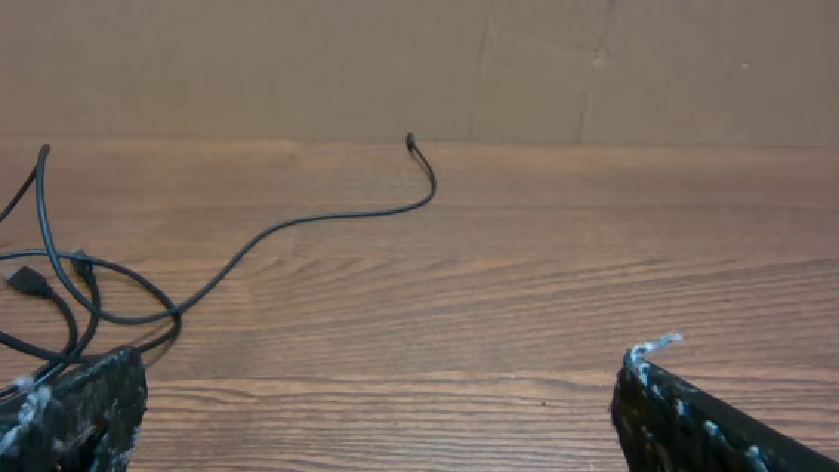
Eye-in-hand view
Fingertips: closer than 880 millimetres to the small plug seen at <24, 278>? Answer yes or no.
Yes.

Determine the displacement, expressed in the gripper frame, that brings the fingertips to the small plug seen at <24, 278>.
269 millimetres to the left, 131 millimetres down, 223 millimetres forward.

